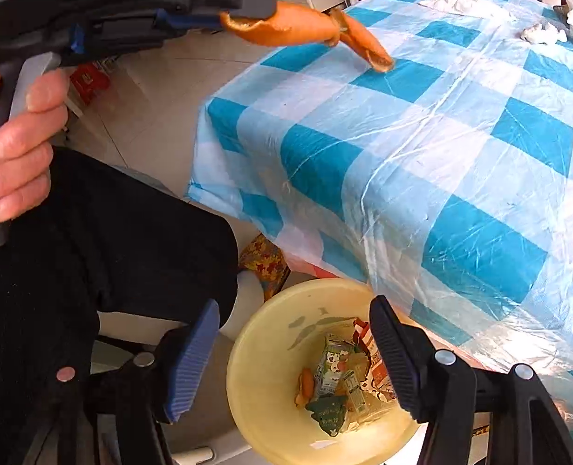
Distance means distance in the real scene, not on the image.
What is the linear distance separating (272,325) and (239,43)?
1.781m

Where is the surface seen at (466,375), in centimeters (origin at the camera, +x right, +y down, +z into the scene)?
(5.2, 4.2, 6.3)

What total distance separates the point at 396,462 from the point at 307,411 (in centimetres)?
19.4

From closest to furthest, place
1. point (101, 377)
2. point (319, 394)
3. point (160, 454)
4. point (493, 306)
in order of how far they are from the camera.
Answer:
point (160, 454), point (101, 377), point (493, 306), point (319, 394)

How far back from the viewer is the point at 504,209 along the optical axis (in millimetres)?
104

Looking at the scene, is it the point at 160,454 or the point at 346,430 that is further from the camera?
the point at 346,430

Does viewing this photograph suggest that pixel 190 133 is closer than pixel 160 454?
No

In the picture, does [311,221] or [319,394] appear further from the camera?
[319,394]

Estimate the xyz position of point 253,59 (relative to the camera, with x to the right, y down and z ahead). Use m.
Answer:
(-0.179, -0.898, 1.289)

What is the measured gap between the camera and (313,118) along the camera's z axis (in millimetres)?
176

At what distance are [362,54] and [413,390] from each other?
20.3 cm

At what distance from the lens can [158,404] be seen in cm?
6.5

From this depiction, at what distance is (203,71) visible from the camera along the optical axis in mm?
1461

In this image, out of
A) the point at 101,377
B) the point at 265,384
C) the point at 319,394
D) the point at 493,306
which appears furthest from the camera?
the point at 319,394

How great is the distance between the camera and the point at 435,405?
61 millimetres

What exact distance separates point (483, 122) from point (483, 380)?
0.142m

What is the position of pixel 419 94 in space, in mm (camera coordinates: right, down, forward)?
(88, -92, 160)

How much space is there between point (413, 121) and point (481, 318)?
0.119m

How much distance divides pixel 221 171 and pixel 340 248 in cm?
15.7

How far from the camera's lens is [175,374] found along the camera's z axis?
0.250 ft

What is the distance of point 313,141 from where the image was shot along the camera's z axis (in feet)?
0.541

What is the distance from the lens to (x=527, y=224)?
96 millimetres

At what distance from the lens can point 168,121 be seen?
4.198 feet
